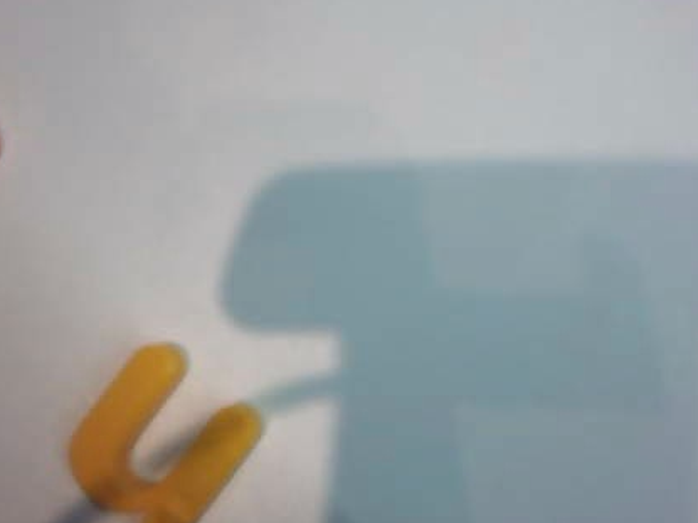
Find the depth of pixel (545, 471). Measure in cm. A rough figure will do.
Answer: Approximately 11 centimeters.
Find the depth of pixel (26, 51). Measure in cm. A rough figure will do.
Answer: Maybe 12 centimeters.
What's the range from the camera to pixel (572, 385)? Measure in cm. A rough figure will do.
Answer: Somewhere near 11 centimeters.
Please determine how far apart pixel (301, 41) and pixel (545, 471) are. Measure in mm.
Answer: Roughly 76 millimeters in a straight line.
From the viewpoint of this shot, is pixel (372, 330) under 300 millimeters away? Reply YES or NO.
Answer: YES.
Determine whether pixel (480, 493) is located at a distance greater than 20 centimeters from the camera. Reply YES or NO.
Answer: NO.
